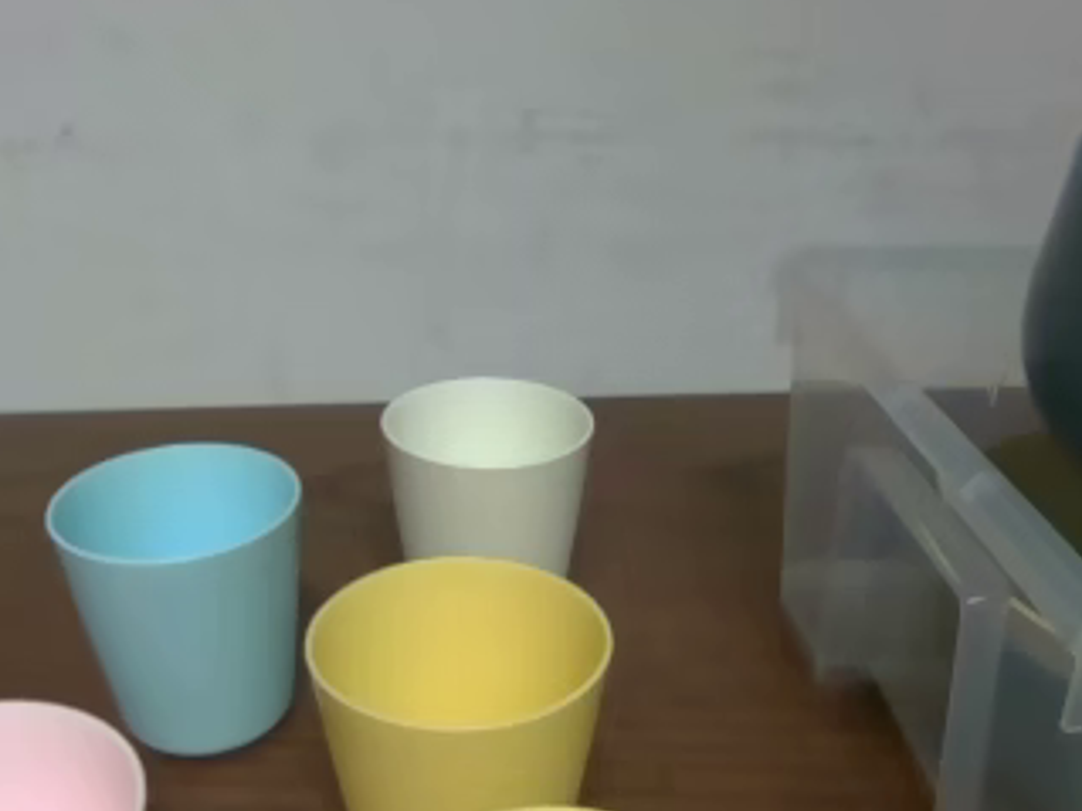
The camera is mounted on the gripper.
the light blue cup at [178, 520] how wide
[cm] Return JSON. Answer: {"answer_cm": 6.6}
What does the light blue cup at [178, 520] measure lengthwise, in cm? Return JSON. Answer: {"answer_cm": 9.9}
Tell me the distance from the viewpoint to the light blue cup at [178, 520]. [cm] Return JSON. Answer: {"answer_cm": 36.5}
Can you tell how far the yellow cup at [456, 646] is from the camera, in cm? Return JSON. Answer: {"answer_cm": 31.8}
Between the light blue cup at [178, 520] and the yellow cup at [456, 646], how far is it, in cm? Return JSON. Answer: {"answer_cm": 11.2}
